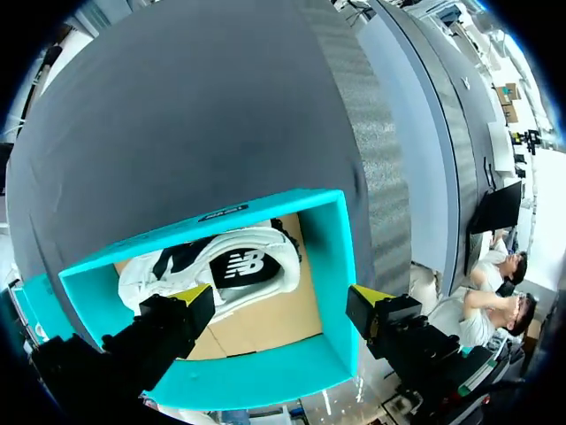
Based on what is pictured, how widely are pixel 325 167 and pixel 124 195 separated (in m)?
0.34

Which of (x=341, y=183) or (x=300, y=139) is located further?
(x=341, y=183)

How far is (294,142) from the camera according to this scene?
0.27m

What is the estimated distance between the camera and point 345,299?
187 mm

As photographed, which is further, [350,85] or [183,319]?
[350,85]

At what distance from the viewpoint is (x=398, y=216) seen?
0.34 m

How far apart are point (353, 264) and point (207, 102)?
11.77 inches

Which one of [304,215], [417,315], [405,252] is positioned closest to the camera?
[417,315]

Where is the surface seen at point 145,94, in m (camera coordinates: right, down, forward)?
(-0.237, -0.214, 0.206)

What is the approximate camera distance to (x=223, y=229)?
0.451 ft

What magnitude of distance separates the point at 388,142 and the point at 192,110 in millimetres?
364

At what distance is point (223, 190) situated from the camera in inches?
10.35

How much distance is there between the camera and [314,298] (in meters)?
0.32

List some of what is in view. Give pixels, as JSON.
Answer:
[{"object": "white shoe", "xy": [213, 270]}]

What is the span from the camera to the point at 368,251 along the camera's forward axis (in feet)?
1.08

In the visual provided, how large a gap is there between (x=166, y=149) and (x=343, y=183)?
0.29 metres

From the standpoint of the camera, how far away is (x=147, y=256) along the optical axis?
205 mm

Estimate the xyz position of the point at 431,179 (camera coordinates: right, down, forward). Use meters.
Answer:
(0.550, -0.139, 0.515)
